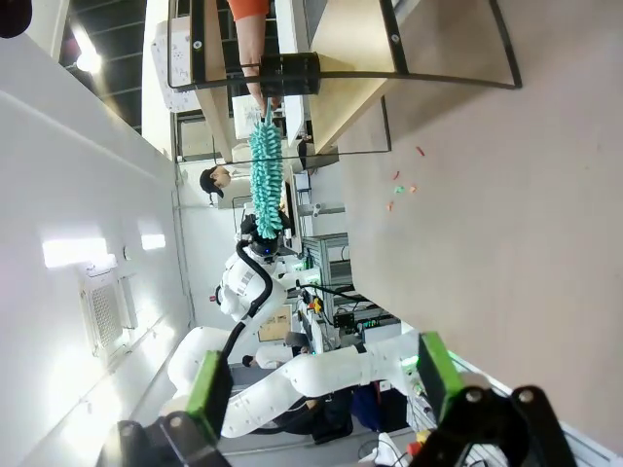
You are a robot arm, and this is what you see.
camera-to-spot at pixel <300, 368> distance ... 0.844 meters.
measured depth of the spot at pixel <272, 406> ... 0.846 meters.
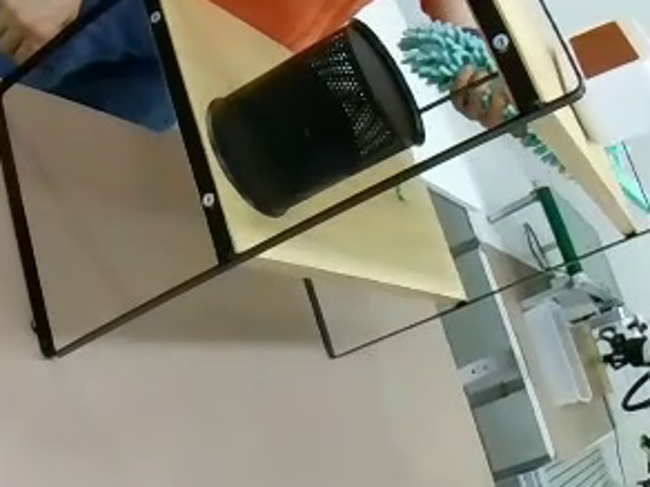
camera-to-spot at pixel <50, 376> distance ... 0.533 meters.
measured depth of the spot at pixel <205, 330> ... 0.757 meters.
